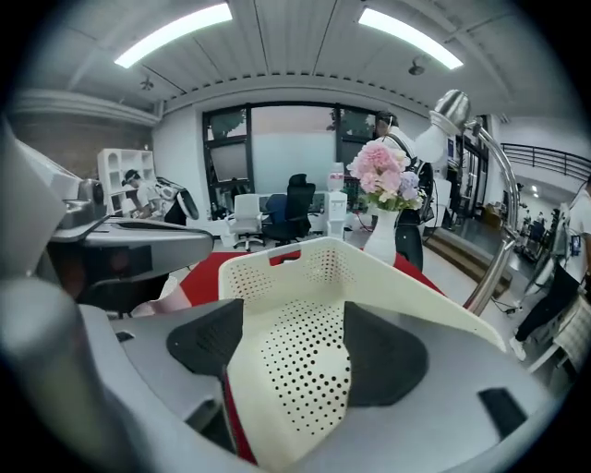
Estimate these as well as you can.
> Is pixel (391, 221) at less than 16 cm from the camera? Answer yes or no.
No.
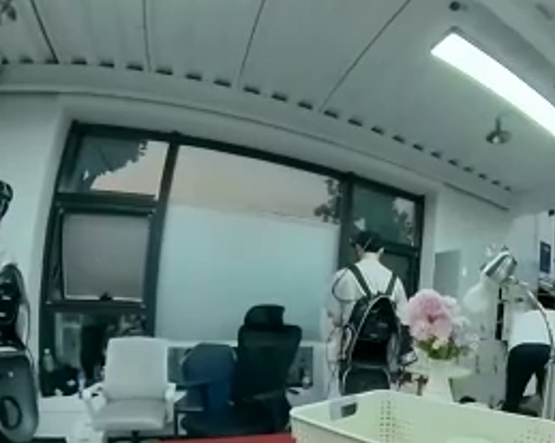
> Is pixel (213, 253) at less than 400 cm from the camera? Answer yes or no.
Yes.
